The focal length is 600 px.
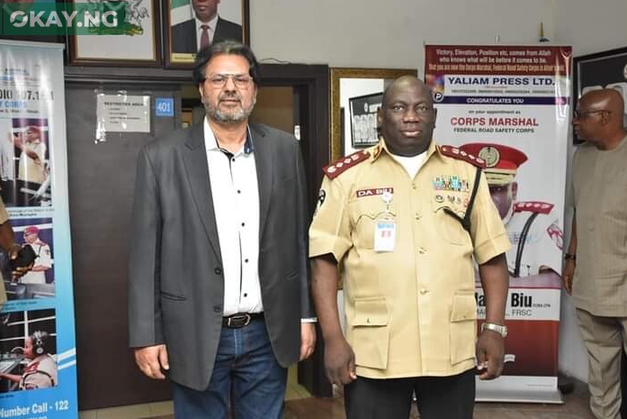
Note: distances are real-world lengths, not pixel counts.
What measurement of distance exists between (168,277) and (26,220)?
1.58 metres

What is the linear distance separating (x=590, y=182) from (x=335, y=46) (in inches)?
61.1

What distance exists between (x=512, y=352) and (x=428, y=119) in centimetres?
209

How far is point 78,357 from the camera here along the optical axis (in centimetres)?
339

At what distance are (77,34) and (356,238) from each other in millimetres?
2173

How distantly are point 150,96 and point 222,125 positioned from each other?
1812 millimetres

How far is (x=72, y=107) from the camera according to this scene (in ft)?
10.8

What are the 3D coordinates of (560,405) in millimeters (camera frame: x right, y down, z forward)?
(1367, 1084, 3329)

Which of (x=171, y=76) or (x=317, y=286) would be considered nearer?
(x=317, y=286)

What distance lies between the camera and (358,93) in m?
3.50

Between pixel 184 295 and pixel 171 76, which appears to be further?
pixel 171 76

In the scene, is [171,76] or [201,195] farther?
[171,76]

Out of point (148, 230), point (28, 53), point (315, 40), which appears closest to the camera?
point (148, 230)

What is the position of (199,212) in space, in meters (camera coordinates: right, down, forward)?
(-0.32, 0.01, 1.67)

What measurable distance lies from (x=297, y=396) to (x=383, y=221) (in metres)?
2.25

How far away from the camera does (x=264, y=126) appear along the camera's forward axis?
188 centimetres

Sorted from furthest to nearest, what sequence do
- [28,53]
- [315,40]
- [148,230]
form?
[315,40] → [28,53] → [148,230]

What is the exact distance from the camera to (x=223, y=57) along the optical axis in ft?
5.61

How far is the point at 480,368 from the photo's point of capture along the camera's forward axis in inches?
67.1

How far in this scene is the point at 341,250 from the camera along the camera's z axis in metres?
1.70

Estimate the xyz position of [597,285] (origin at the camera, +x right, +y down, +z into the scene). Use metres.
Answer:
(1.32, 0.35, 2.81)

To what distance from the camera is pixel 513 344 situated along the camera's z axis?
331 cm

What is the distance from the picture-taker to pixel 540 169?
3.23 meters
